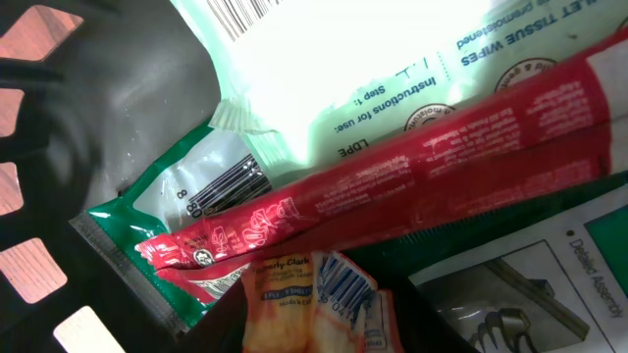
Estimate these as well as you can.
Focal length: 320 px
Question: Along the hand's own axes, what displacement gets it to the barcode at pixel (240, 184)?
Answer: 0.9 inches left; 1.1 inches up; 0.6 inches forward.

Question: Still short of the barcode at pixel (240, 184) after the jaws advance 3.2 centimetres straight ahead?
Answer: No.

